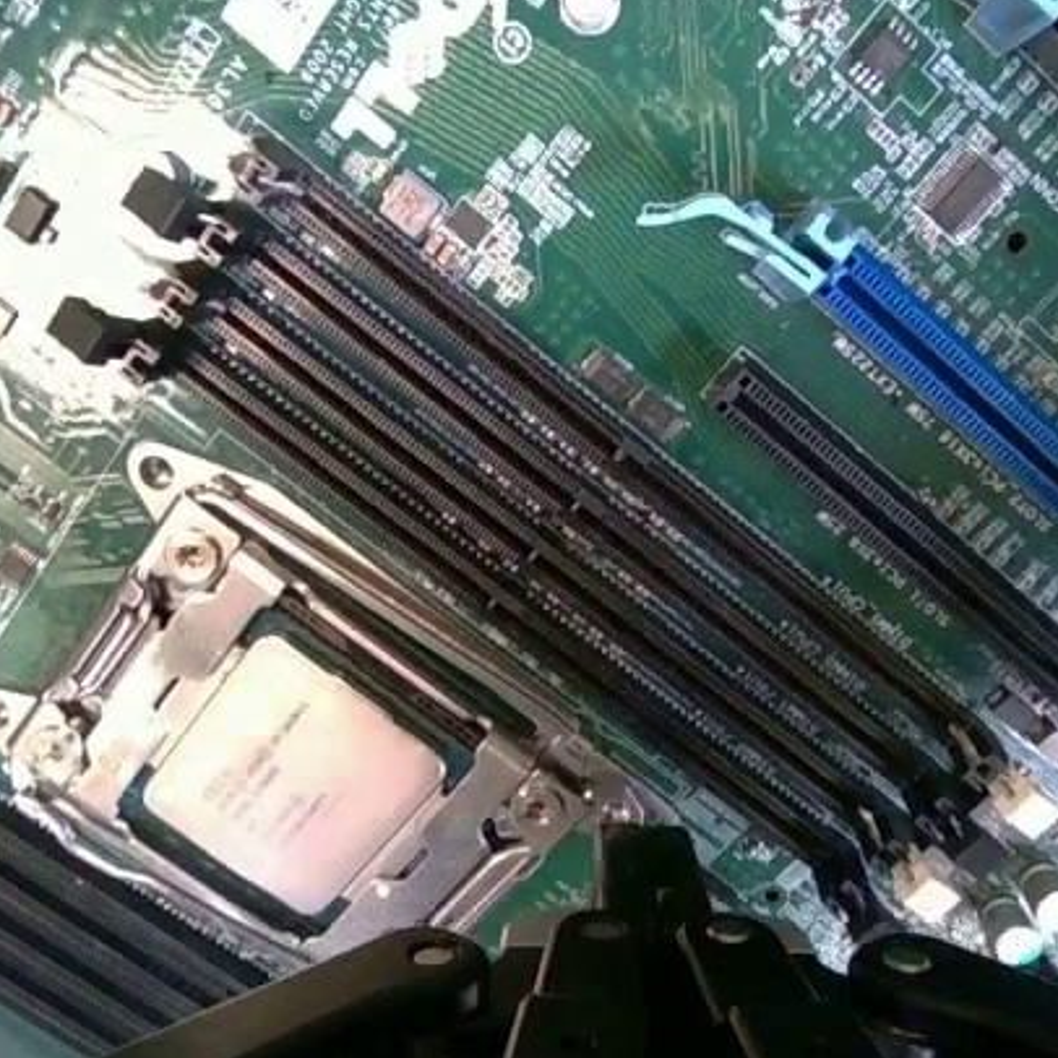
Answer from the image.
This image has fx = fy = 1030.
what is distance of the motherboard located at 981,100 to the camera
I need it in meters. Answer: The camera is separated from the motherboard located at 981,100 by 0.135 meters.
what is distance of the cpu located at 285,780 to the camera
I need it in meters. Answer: The camera is separated from the cpu located at 285,780 by 0.170 meters.
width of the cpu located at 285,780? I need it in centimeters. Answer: Side to side, the width of the cpu located at 285,780 is about 3.7 centimeters.
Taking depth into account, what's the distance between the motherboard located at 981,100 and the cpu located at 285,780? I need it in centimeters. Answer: Taking depth into account, the motherboard located at 981,100 and the cpu located at 285,780 are 14.5 centimeters apart.
